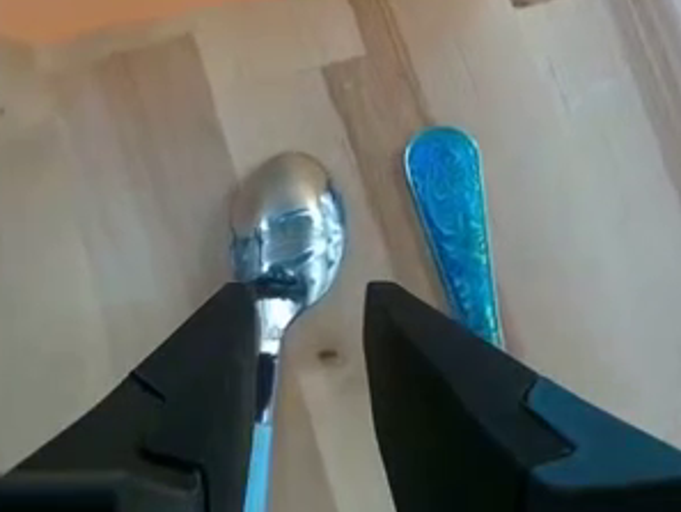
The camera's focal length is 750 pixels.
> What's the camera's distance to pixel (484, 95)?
Around 20.6 cm
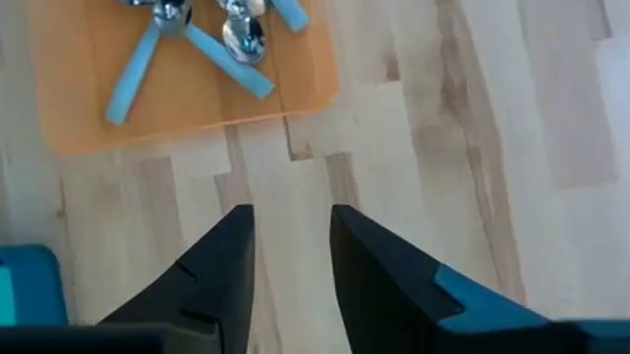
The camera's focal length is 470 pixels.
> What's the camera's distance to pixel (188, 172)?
Around 34.0 cm
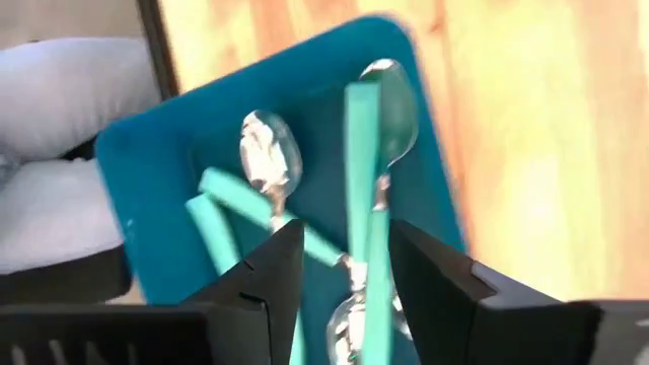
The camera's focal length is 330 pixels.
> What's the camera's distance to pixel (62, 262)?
Around 63.1 cm
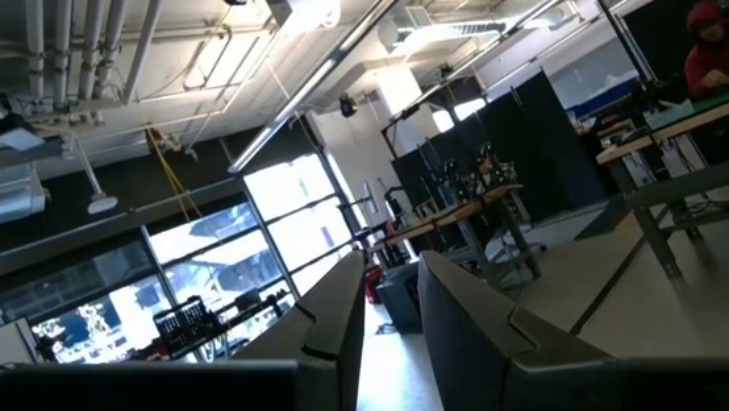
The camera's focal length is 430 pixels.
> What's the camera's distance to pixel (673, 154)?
Around 251.7 cm
